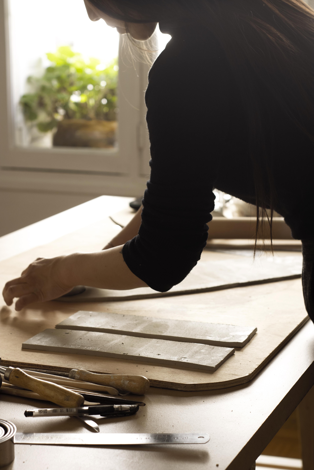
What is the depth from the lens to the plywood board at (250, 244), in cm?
274.7
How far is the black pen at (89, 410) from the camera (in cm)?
177.8
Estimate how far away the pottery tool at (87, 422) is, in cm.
176.3
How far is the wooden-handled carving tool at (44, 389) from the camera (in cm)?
180.3
